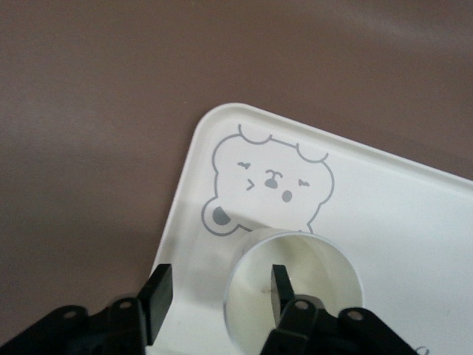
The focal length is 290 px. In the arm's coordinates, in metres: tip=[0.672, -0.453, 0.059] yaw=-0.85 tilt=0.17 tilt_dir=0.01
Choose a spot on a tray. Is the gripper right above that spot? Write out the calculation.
Tray: at (261, 169)
Going straight down, the gripper lands at: (217, 263)
Gap right in the image ~ 0.037 m
Gap up in the image ~ 0.074 m
Image right, in the arm's axes = (cos(yaw), sin(yaw)) = (cos(-0.85), sin(-0.85)) = (0.660, -0.751)
Image up, in the arm's axes = (-sin(yaw), cos(yaw)) = (0.751, 0.660)
Move = gap right * image right + gap up * image up = 0.037 * (0.660, -0.751) + 0.074 * (0.751, 0.660) = (0.080, 0.021) m
Target = tip + move = (0.672, -0.453) + (0.080, 0.021) = (0.752, -0.432) m
Distance to move = sqrt(0.080**2 + 0.021**2) = 0.083 m
Lined up (within 0.02 m)? 0.083 >= 0.02, so no
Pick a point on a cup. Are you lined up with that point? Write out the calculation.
Cup: at (321, 271)
Going straight down, the gripper lands at: (217, 263)
Gap right in the image ~ 0.068 m
Gap up in the image ~ 0.002 m
Image right, in the arm's axes = (cos(yaw), sin(yaw)) = (cos(-0.85), sin(-0.85)) = (0.660, -0.751)
Image up, in the arm's axes = (-sin(yaw), cos(yaw)) = (0.751, 0.660)
Move = gap right * image right + gap up * image up = 0.068 * (0.660, -0.751) + 0.002 * (0.751, 0.660) = (0.046, -0.050) m
Target = tip + move = (0.672, -0.453) + (0.046, -0.050) = (0.718, -0.503) m
Distance to move = sqrt(0.046**2 + (-0.050)**2) = 0.068 m
Lined up (within 0.02 m)? 0.068 >= 0.02, so no
